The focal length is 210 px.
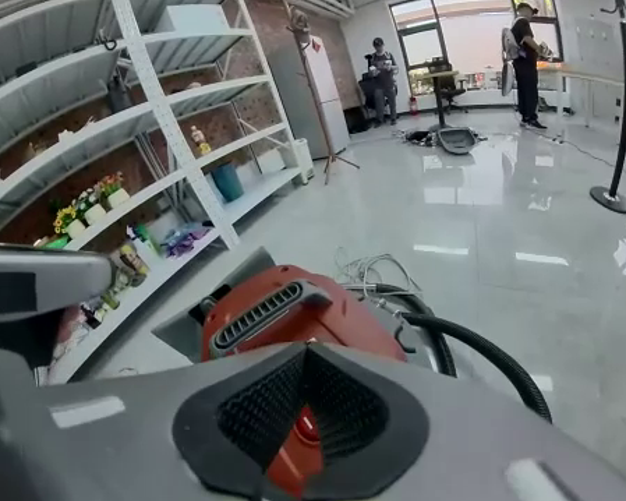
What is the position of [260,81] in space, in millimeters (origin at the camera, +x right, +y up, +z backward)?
(-402, 1288, -1325)

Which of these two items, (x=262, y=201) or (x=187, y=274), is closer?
(x=187, y=274)

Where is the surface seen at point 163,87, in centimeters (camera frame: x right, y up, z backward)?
(-122.7, 134.2, -124.6)

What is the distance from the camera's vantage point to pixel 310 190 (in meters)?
1.78

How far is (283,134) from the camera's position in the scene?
8.083 ft

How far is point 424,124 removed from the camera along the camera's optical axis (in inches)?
110.22

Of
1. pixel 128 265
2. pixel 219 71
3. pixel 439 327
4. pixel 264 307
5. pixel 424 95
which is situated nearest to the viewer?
pixel 264 307

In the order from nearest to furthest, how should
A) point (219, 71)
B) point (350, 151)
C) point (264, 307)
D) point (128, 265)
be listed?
point (264, 307), point (128, 265), point (219, 71), point (350, 151)

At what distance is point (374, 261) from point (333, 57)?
437.6 cm

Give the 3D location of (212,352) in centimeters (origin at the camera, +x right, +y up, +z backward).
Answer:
(-9.2, -9.5, -17.4)

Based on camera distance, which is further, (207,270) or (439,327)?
(207,270)

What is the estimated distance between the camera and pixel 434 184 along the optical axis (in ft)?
4.01

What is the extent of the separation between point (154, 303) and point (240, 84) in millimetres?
1581

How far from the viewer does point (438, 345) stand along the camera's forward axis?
19.20 inches

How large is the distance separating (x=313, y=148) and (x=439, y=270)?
2.33m

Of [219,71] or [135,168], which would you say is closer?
[135,168]

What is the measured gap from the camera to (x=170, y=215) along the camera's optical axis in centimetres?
151.8

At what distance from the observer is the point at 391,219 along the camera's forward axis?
1060 millimetres

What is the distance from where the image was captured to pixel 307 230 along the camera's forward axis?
4.035ft

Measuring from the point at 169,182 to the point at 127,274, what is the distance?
615mm

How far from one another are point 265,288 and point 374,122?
4.80 m

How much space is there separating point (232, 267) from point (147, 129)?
1.26m

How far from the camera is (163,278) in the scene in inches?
40.08
